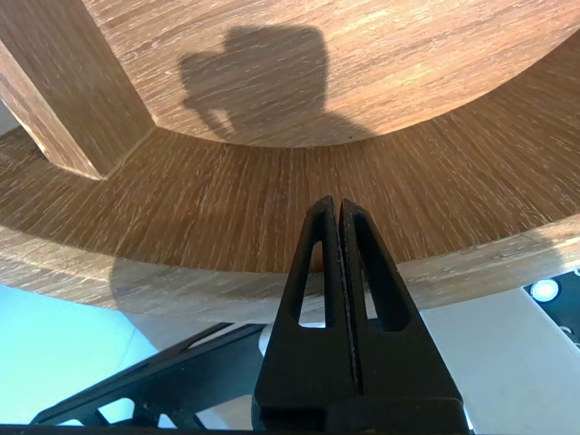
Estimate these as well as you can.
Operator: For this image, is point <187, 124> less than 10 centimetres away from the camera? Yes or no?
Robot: no
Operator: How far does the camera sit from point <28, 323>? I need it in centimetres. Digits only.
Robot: 77.6
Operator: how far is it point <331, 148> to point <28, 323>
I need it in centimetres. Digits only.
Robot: 82.2
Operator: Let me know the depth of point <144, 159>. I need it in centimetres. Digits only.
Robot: 16.5
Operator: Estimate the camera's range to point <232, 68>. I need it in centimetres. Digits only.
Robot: 17.5
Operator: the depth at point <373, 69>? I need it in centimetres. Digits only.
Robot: 18.7
